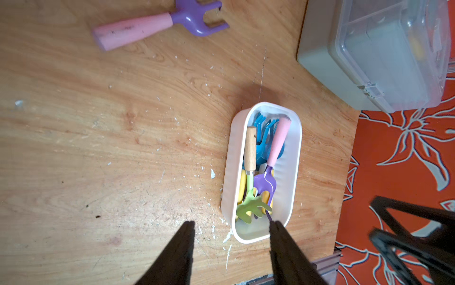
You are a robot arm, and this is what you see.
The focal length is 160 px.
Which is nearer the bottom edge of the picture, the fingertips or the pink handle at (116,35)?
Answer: The fingertips
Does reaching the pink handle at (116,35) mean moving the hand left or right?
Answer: Left
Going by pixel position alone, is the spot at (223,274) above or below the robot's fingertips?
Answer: Below
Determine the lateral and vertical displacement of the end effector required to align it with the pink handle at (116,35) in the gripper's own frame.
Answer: Left 14.3 cm; up 10.6 cm
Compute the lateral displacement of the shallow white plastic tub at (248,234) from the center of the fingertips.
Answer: Right 3.7 cm
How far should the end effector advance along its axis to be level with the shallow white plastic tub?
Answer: Approximately 13.4 cm
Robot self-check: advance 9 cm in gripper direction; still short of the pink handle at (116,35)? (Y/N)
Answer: Y
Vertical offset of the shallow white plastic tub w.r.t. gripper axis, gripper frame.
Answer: Down 20.6 cm
